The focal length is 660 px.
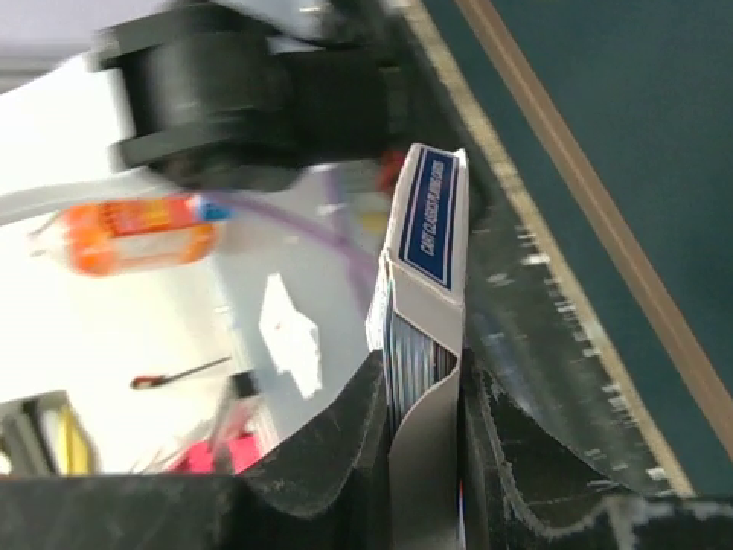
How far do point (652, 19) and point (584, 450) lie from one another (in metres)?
0.193

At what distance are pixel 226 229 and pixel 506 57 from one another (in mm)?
511

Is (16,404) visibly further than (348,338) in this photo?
Yes

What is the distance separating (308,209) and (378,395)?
1.440ft

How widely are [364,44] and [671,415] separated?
0.263 m

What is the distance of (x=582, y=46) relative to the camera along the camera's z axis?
0.265 metres

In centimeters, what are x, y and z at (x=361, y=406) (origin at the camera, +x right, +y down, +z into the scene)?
(-0.1, 2.1, 10.6)

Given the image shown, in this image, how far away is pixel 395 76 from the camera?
370 millimetres

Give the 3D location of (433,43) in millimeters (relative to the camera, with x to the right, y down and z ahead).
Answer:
(37, -126, 358)

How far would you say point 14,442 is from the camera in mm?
2234

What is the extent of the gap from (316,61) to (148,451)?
2338 millimetres

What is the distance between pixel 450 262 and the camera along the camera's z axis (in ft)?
0.484

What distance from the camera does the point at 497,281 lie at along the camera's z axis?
0.345m

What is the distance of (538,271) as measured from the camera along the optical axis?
31.4 centimetres

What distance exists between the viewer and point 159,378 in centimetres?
256.6

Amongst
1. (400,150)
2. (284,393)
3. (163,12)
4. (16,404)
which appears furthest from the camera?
(16,404)

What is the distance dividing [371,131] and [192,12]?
4.20 inches

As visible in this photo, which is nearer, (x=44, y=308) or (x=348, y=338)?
(x=348, y=338)

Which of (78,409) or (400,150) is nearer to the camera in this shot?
(400,150)

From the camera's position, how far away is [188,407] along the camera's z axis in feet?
8.418

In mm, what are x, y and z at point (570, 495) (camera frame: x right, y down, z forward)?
(22, 24, 69)

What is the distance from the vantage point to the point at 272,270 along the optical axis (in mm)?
653

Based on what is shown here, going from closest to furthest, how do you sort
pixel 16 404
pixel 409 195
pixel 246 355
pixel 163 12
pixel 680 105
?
1. pixel 409 195
2. pixel 680 105
3. pixel 163 12
4. pixel 246 355
5. pixel 16 404
